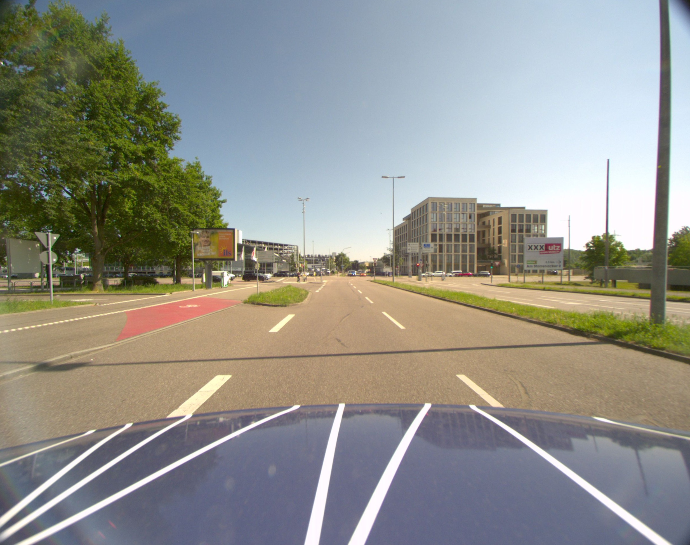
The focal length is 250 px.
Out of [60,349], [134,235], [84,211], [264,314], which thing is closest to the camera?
[60,349]

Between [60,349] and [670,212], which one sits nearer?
[670,212]

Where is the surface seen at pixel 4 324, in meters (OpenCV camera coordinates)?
(-11.01, 1.67, 8.06)

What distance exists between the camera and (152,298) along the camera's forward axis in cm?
1538

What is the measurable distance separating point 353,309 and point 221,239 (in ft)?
52.0

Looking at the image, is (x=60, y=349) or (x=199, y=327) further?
(x=199, y=327)

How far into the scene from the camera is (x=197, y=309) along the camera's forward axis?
477 inches

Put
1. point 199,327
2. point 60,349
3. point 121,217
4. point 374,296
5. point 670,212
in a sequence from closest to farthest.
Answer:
1. point 670,212
2. point 60,349
3. point 199,327
4. point 374,296
5. point 121,217

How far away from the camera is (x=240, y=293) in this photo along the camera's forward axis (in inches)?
767

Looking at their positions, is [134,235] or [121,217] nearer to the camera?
[121,217]

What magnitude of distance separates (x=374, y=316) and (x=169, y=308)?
9.86 metres

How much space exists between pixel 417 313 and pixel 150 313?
36.7 ft

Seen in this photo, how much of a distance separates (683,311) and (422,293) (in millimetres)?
11052

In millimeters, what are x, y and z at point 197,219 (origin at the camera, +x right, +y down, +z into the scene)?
(-13592, -4824, 23269)

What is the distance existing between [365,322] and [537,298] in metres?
14.0

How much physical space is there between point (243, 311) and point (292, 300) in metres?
3.03

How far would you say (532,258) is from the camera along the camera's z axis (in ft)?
110

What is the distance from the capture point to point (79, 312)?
10.4m

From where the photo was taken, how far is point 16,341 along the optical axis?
632 cm

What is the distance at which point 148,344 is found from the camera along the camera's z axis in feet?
21.1

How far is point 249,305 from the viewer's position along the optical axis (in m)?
14.0

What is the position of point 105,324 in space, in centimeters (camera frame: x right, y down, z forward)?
(-802, 175, 838)

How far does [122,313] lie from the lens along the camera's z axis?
1060 cm
